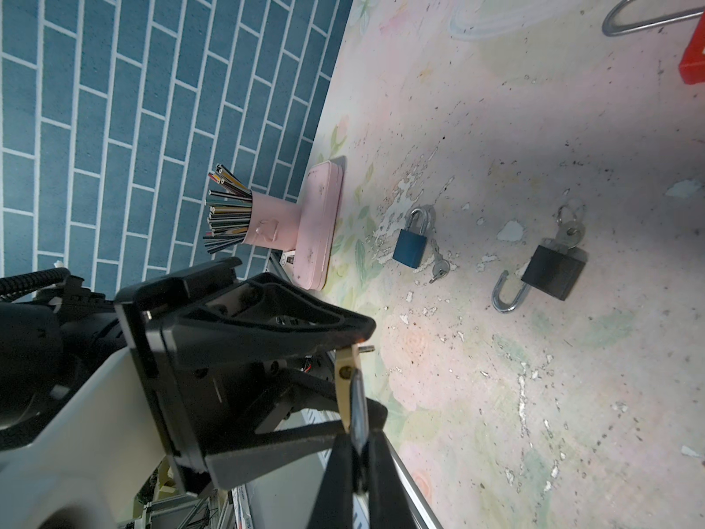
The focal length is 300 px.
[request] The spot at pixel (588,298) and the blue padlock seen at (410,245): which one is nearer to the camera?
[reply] The spot at pixel (588,298).
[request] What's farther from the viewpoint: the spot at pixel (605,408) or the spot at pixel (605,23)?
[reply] The spot at pixel (605,23).
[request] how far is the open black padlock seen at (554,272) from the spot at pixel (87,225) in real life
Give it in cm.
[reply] 73.0 centimeters.
